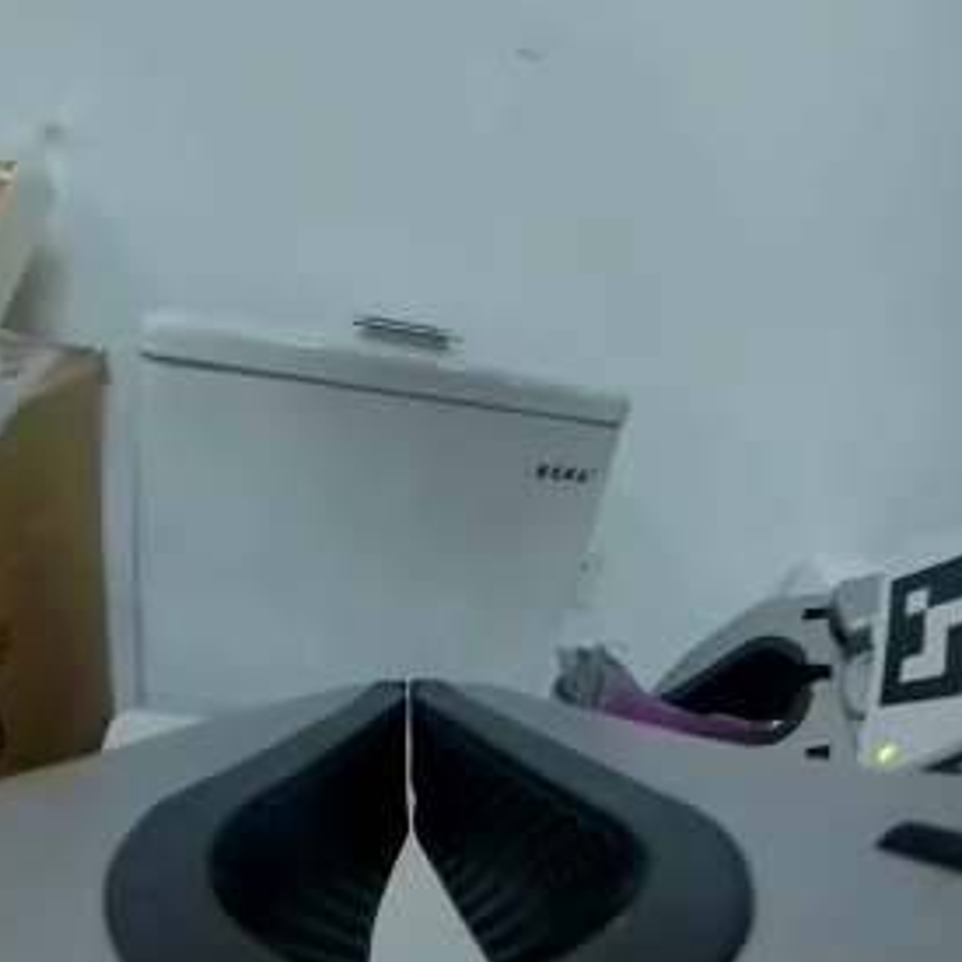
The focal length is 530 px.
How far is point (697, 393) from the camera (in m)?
0.61
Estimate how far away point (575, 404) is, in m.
0.37
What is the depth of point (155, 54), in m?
0.44
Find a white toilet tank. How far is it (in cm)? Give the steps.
Position in the image: (351, 505)
Endpoints: (133, 510), (591, 532)
Size in pixels = sqrt((591 - 133)**2 + (532 - 510)**2) = 459 px
Real size ~ 34.0 cm
Depth = focal length * real size / size in pixels = 530 * 34.0 / 459 = 39.3 cm
